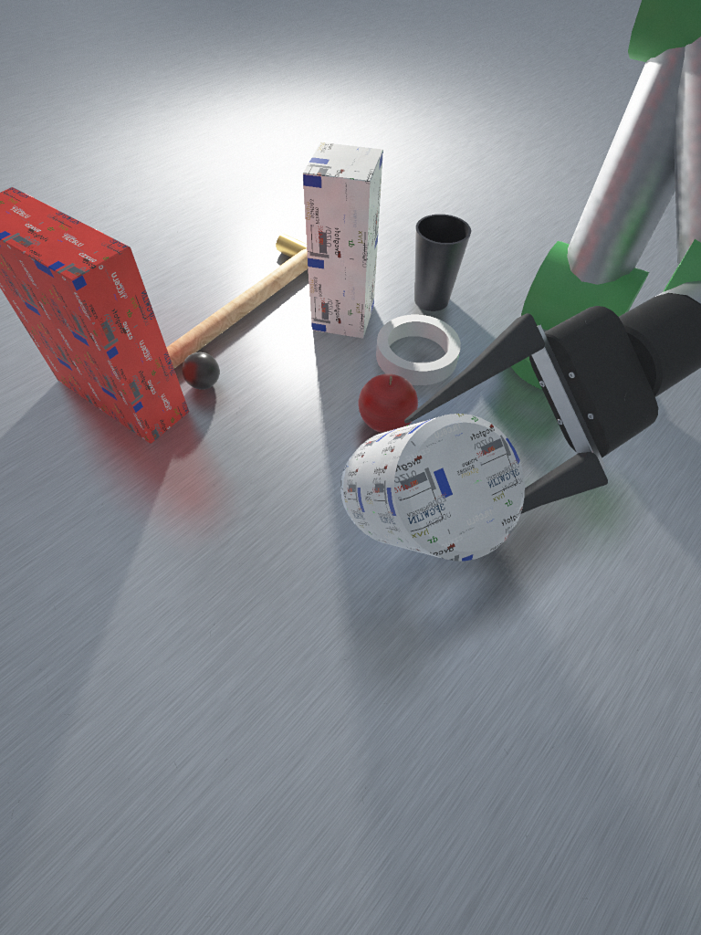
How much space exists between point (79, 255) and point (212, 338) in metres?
0.240

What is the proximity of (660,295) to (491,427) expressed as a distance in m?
0.236

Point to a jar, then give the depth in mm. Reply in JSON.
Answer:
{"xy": [436, 487], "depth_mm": 294}

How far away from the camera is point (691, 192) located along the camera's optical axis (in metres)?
0.427

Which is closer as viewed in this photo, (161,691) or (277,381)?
(161,691)

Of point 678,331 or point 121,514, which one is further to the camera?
point 121,514

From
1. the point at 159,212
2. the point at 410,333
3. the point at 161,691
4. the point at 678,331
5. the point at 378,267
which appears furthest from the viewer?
the point at 159,212

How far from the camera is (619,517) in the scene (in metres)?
0.527

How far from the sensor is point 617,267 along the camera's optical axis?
1.707ft

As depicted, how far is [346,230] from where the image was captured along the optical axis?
1.842 feet

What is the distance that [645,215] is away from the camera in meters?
0.484

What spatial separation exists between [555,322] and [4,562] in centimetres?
61.0

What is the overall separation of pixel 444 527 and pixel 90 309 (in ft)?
1.122

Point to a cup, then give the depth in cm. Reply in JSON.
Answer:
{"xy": [438, 258], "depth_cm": 63.9}

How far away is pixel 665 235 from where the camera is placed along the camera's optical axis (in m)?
0.829

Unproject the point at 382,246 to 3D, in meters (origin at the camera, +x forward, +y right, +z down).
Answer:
(0.801, 0.050, -0.341)

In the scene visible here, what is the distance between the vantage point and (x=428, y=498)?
29.2 cm

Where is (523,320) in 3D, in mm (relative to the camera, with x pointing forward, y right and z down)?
(379, 126, -107)

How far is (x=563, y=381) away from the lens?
1.278 ft
